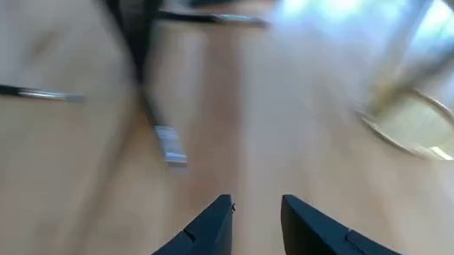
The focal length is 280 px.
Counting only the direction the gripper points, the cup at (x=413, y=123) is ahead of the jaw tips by 0.097 metres.
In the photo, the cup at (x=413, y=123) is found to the right of the gripper.
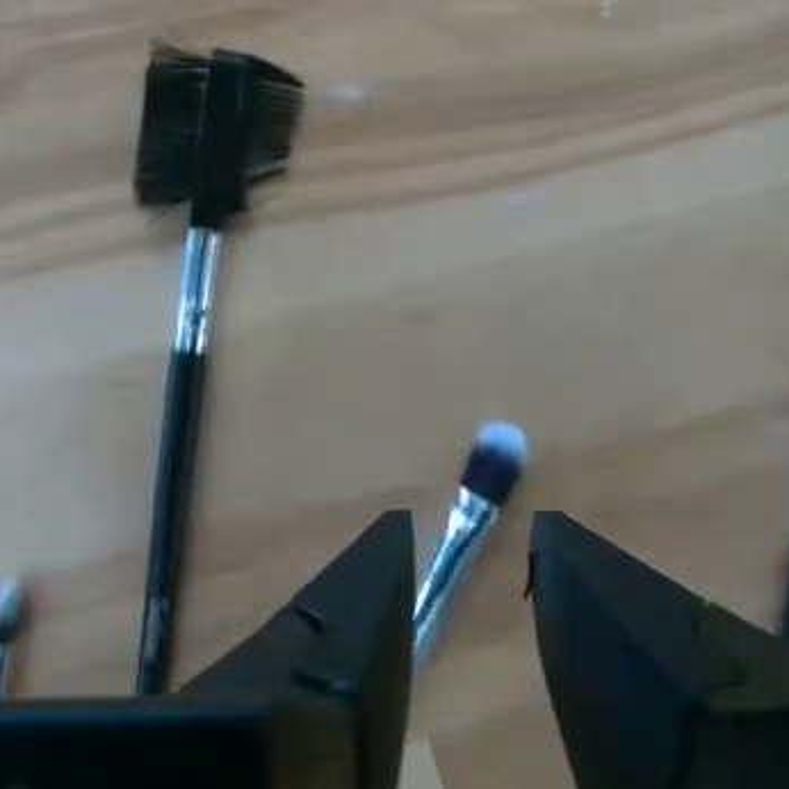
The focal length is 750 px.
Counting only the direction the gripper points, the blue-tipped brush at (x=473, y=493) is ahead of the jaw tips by 0.031 metres.
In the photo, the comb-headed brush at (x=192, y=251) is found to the left of the gripper.
